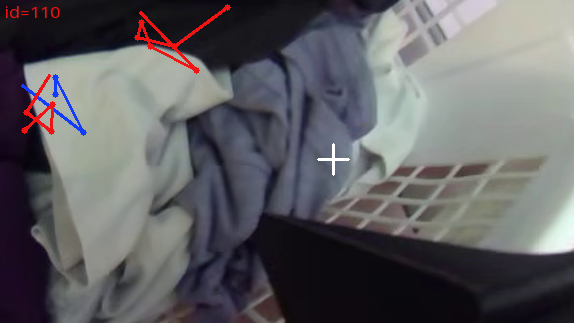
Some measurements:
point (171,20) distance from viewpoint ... 22.3 centimetres.
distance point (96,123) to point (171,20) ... 6.8 centimetres.
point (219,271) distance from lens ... 24.1 centimetres.
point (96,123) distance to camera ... 19.5 centimetres.
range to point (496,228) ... 20.2 centimetres.
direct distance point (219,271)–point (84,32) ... 14.3 centimetres.
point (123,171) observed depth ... 19.7 centimetres.
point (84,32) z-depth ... 20.9 centimetres.
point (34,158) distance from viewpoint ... 20.6 centimetres.
